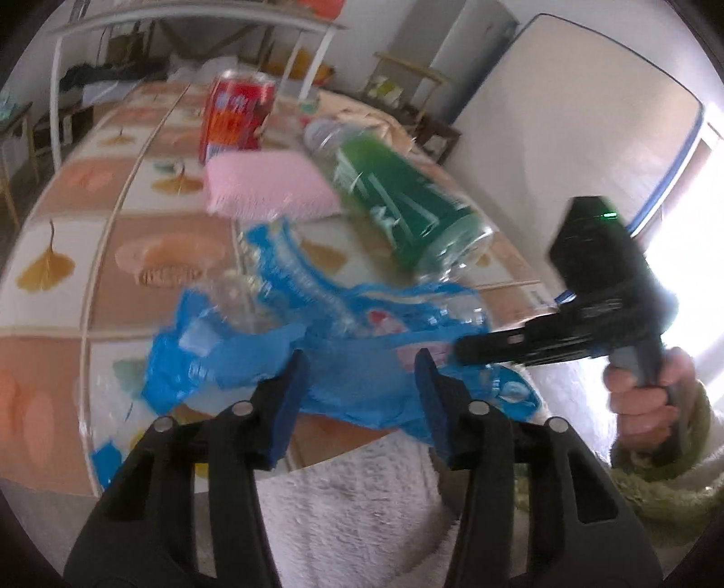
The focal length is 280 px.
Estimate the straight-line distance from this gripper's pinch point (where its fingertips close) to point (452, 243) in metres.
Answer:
0.098

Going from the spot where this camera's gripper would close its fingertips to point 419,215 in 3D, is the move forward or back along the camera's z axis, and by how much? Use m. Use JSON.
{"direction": "forward", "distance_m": 0.055}

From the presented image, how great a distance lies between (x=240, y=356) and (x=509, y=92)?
219.0 cm

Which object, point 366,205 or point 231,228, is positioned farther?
point 366,205

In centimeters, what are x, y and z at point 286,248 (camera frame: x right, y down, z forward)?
(-4.5, -2.3, 15.6)

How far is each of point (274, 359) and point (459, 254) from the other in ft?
0.455

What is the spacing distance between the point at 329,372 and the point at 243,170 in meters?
0.149

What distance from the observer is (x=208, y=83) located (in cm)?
42.4

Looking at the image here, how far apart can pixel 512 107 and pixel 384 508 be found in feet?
6.969

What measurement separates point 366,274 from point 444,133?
5.410ft

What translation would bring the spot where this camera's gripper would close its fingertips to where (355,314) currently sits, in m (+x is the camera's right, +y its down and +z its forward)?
(-0.004, -0.022, 0.014)

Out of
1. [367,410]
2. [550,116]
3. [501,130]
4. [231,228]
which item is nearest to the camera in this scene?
[367,410]

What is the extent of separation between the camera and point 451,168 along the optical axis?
1.866m

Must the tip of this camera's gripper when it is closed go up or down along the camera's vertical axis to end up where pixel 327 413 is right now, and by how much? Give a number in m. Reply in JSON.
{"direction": "down", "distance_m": 0.023}

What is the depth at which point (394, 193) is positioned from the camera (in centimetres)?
19.6

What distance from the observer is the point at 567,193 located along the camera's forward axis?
4.031 feet

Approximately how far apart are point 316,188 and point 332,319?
0.356ft

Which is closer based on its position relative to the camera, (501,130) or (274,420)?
(274,420)

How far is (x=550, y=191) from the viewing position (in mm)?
1308

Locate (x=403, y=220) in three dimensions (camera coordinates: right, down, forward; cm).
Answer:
(2.8, -4.9, 19.3)

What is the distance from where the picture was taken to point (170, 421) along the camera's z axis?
0.067 m

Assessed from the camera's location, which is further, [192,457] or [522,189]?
[522,189]

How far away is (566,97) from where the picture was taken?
3.538 ft

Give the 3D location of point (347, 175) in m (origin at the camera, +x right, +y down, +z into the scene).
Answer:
(-0.014, -0.097, 0.223)

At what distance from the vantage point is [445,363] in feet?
0.432

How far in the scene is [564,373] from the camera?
3.600 feet

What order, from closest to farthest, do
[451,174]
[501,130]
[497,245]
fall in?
[497,245]
[501,130]
[451,174]
